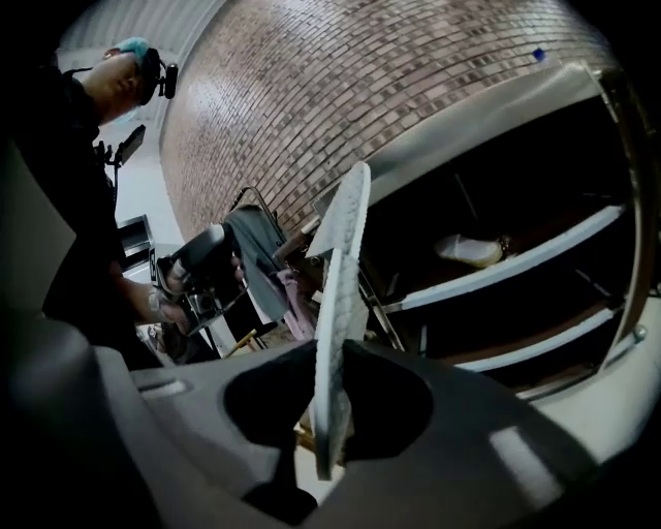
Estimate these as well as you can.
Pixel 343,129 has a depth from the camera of 0.62 m.
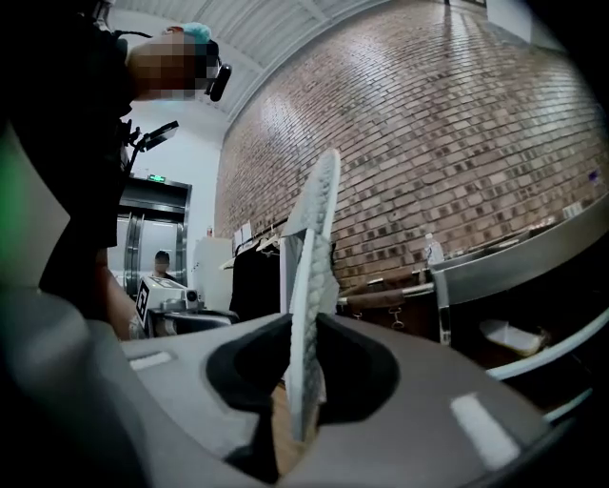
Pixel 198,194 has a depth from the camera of 2.42 m.
